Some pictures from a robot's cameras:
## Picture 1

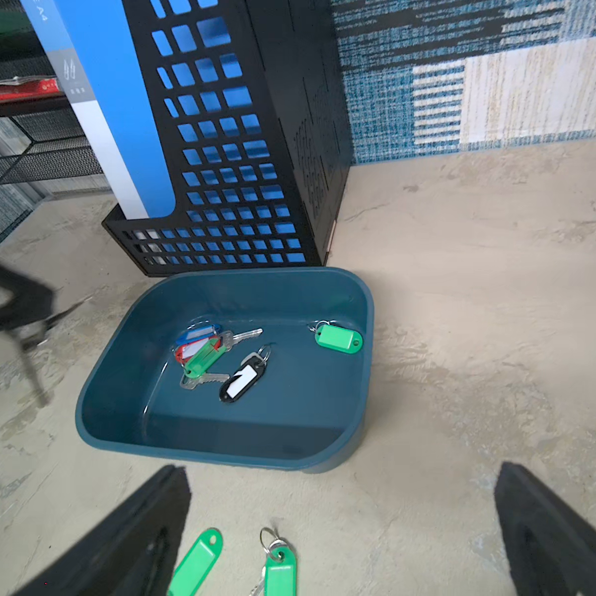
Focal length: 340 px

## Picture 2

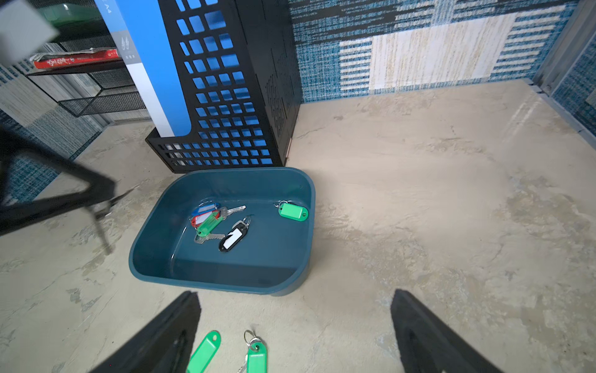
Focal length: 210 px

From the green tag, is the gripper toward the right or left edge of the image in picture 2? Right
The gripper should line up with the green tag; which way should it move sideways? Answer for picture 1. Left
